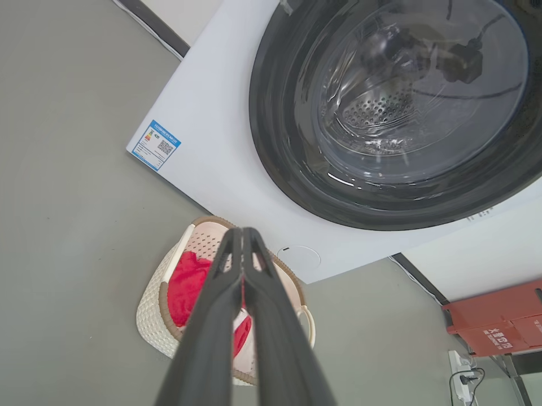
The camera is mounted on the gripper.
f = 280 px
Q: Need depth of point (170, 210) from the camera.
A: 60.6 centimeters
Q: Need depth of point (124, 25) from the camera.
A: 81.2 centimeters
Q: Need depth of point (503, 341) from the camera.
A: 144.4 centimeters
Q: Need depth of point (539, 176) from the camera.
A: 45.5 centimeters
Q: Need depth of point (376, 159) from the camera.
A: 53.2 centimeters
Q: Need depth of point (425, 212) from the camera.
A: 54.0 centimeters
